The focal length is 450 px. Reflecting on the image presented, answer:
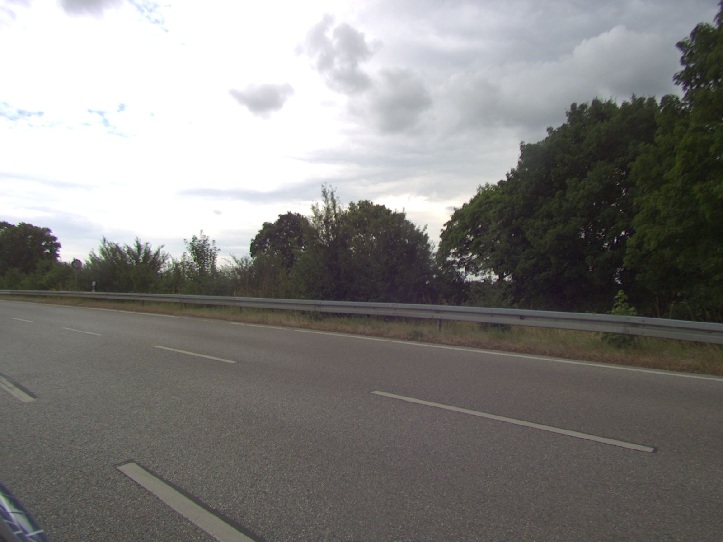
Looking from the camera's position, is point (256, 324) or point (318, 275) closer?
point (256, 324)

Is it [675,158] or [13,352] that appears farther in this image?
[675,158]

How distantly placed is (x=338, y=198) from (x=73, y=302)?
66.0 feet

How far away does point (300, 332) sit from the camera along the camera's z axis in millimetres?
11733

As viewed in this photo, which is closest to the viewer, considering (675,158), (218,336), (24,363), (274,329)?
(24,363)

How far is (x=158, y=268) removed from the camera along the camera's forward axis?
29898 millimetres

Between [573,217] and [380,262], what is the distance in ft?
47.0

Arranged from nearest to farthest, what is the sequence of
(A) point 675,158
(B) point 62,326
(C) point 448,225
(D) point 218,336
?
(D) point 218,336 < (A) point 675,158 < (B) point 62,326 < (C) point 448,225

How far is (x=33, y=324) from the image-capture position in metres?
15.1

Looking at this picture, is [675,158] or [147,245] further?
[147,245]

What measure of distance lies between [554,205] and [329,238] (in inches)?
418

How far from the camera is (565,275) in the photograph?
2467cm

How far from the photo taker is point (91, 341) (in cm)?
1061

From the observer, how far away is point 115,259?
2756 centimetres

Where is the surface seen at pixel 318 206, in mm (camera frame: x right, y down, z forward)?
(-1497, -2201, 15794)

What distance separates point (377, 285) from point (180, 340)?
5750mm

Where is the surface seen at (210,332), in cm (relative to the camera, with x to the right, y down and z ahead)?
(-404, 160, 1202)

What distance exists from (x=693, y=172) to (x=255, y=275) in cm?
1525

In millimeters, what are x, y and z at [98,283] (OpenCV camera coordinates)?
(-16153, 747, 27484)

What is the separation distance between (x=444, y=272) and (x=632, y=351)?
6.62 meters

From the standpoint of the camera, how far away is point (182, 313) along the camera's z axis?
57.2ft

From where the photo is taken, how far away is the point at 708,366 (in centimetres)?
668

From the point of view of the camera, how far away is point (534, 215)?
70.2 feet
